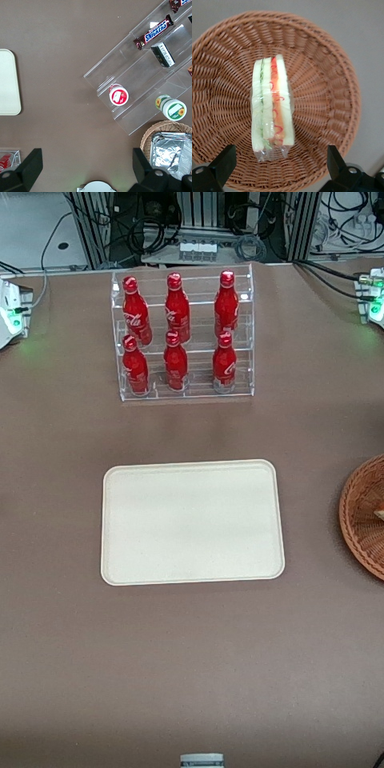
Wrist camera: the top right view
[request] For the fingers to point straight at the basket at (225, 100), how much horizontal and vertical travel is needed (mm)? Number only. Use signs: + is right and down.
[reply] -111, -29
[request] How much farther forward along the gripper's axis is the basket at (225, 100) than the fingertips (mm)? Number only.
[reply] 121
